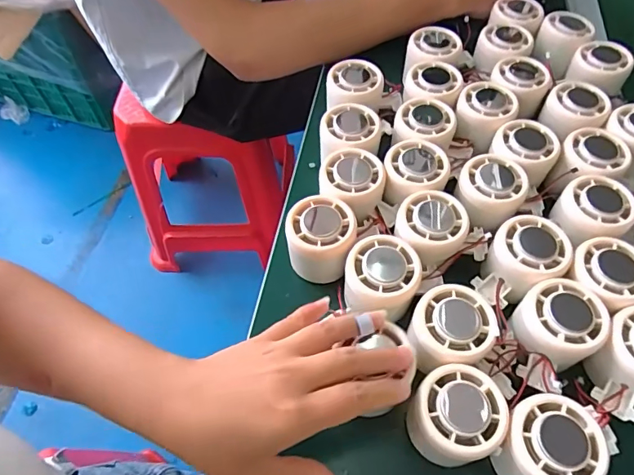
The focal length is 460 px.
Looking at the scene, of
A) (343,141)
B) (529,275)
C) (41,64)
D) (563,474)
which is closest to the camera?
(563,474)

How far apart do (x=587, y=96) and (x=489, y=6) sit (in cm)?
17.6

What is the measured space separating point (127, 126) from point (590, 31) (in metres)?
0.769

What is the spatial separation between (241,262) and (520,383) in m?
0.944

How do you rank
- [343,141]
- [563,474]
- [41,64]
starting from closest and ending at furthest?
[563,474], [343,141], [41,64]

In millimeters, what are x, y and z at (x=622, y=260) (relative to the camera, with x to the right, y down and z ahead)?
(226, 17, 336)

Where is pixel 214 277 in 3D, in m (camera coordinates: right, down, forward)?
(-0.275, 0.109, 1.226)

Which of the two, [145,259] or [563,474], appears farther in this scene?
[145,259]

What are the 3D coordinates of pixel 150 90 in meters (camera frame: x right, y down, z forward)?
(-0.276, -0.245, 0.760)

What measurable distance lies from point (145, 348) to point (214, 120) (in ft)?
1.823

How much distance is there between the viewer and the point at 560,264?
337 mm

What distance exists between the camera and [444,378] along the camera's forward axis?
0.954 ft

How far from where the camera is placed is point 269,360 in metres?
0.270

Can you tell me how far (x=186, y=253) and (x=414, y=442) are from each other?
1.001m

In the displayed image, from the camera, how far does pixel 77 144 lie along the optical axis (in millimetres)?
1514

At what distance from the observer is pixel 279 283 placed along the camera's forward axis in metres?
0.388

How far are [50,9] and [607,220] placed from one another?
4.323ft

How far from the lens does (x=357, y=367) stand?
27.1 centimetres

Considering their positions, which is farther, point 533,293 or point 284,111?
point 284,111

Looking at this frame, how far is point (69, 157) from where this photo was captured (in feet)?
4.984

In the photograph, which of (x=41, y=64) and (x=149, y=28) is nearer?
(x=149, y=28)

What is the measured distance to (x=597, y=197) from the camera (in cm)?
36.7

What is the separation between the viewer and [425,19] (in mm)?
519
